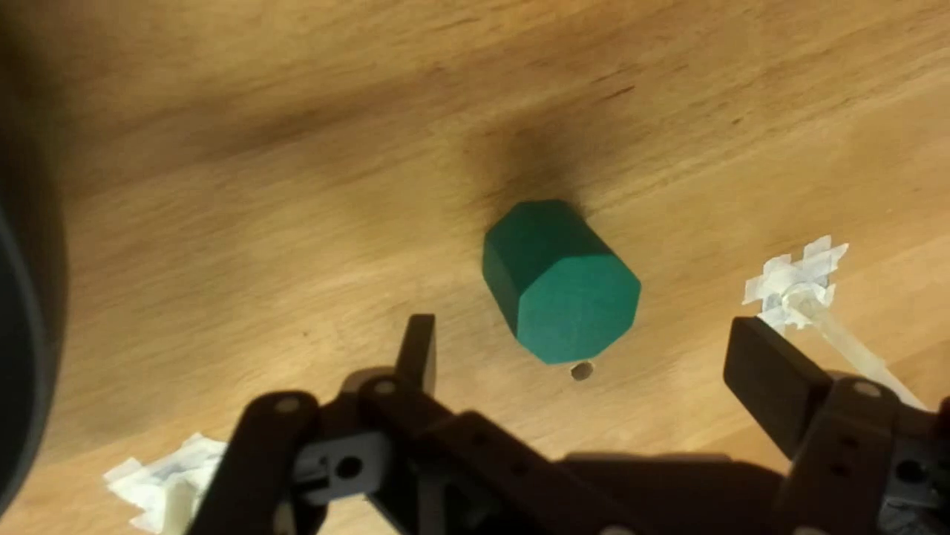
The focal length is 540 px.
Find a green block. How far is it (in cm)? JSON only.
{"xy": [562, 284], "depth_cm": 15.0}
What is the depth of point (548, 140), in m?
0.169
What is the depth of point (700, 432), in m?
0.272
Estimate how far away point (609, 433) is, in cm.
25.2
